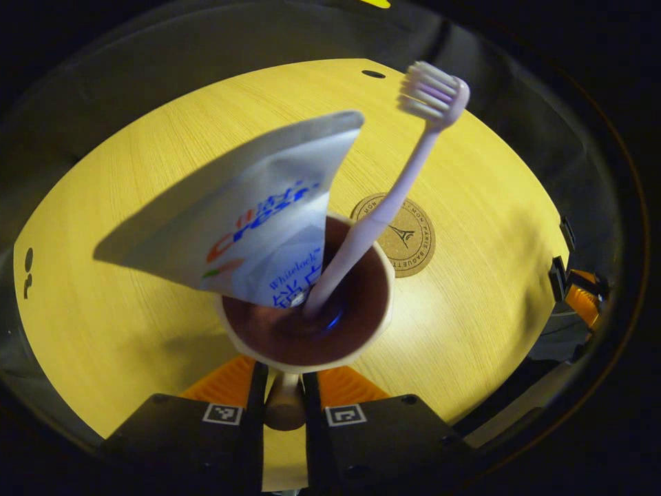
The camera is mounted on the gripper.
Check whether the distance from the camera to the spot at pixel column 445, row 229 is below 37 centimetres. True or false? True
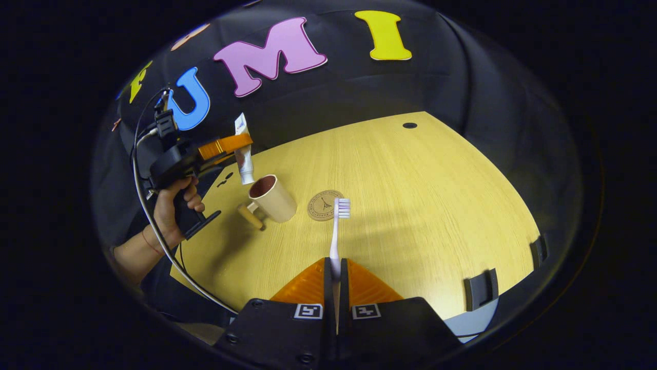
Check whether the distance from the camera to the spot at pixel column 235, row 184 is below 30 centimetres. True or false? False
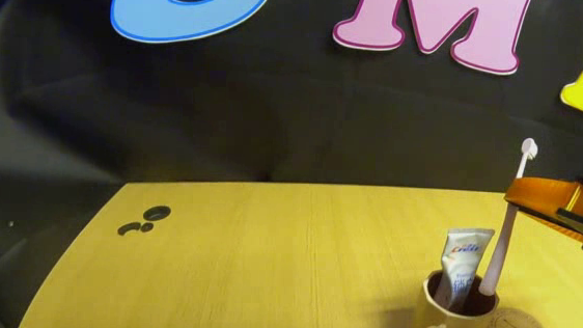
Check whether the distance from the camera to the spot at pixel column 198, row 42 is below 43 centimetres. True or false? False
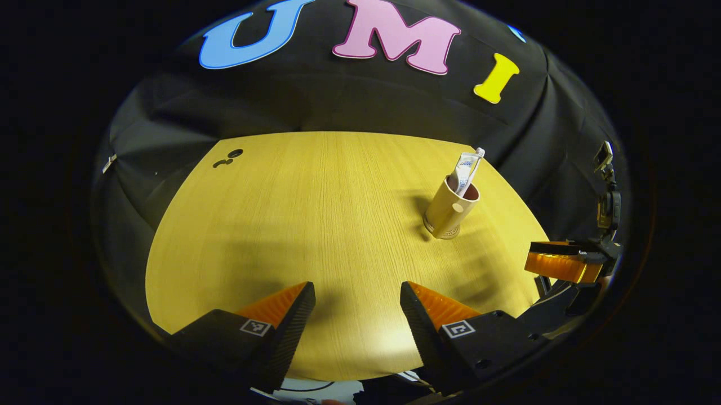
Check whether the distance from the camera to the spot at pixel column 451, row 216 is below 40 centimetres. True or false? True
